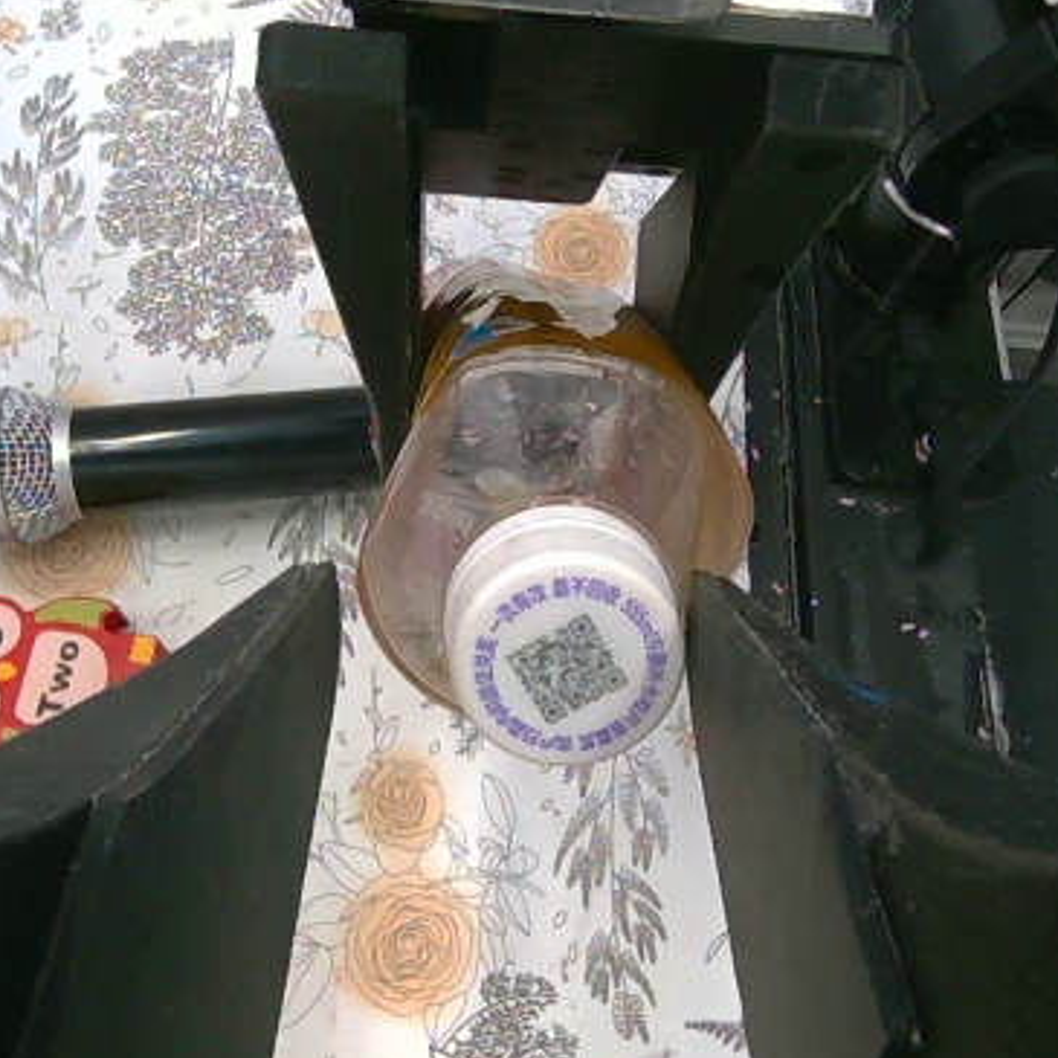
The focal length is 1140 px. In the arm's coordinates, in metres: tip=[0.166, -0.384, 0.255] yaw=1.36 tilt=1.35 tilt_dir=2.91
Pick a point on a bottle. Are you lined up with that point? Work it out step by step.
Bottle: pixel (566, 479)
Spot straight below the gripper: (511, 597)
Error right in the picture ≈ 0.008 m
Error up in the picture ≈ 0.020 m
Picture right, in the arm's axes = (cos(yaw), sin(yaw)) = (cos(1.36), sin(1.36)) = (0.209, 0.978)
Picture up, in the arm's axes = (-sin(yaw), cos(yaw)) = (-0.978, 0.209)
Move = error right × picture right + error up × picture up = 0.008 × (0.209, 0.978) + 0.020 × (-0.978, 0.209) = (-0.018, 0.012) m
New position = tip + move = (0.166, -0.384) + (-0.018, 0.012) = (0.148, -0.372) m
Length of the move = √((-0.018)² + 0.012²) = 0.022 m
Lined up (within 0.02 m)? 0.022 ≥ 0.02, so no
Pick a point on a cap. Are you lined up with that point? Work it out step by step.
Cap: pixel (560, 615)
Spot straight below the gripper: (511, 597)
Error right in the picture ≈ 0.005 m
Error up in the picture ≈ -0.006 m
Picture right, in the arm's axes = (cos(yaw), sin(yaw)) = (cos(1.36), sin(1.36)) = (0.209, 0.978)
Picture up, in the arm's axes = (-sin(yaw), cos(yaw)) = (-0.978, 0.209)
Move = error right × picture right + error up × picture up = 0.005 × (0.209, 0.978) + (-0.006) × (-0.978, 0.209) = (0.007, 0.004) m
New position = tip + move = (0.166, -0.384) + (0.007, 0.004) = (0.173, -0.380) m
Length of the move = √(0.007² + 0.004²) = 0.008 m
Lined up (within 0.02 m)? 0.008 < 0.02, so yes
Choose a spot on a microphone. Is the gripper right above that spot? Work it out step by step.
Microphone: pixel (13, 462)
Spot straight below the gripper: (511, 597)
Error right in the picture ≈ -0.137 m
Error up in the picture ≈ 0.102 m
Picture right, in the arm's axes = (cos(yaw), sin(yaw)) = (cos(1.36), sin(1.36)) = (0.209, 0.978)
Picture up, in the arm's axes = (-sin(yaw), cos(yaw)) = (-0.978, 0.209)
Move = error right × picture right + error up × picture up = -0.137 × (0.209, 0.978) + 0.102 × (-0.978, 0.209) = (-0.128, -0.113) m
New position = tip + move = (0.166, -0.384) + (-0.128, -0.113) = (0.038, -0.497) m
Length of the move = √((-0.128)² + (-0.113)²) = 0.171 m
Lined up (within 0.02 m)? 0.171 ≥ 0.02, so no
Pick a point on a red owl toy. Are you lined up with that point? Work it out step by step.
Red owl toy: pixel (7, 668)
Spot straight below the gripper: (511, 597)
Error right in the picture ≈ -0.138 m
Error up in the picture ≈ 0.046 m (measured in the arm's xy plane; from this camera angle, the point appears below the landing spot)
Picture right, in the arm's axes = (cos(yaw), sin(yaw)) = (cos(1.36), sin(1.36)) = (0.209, 0.978)
Picture up, in the arm's axes = (-sin(yaw), cos(yaw)) = (-0.978, 0.209)
Move = error right × picture right + error up × picture up = -0.138 × (0.209, 0.978) + 0.046 × (-0.978, 0.209) = (-0.074, -0.125) m
New position = tip + move = (0.166, -0.384) + (-0.074, -0.125) = (0.092, -0.509) m
Length of the move = √((-0.074)² + (-0.125)²) = 0.145 m
Lined up (within 0.02 m)? 0.145 ≥ 0.02, so no
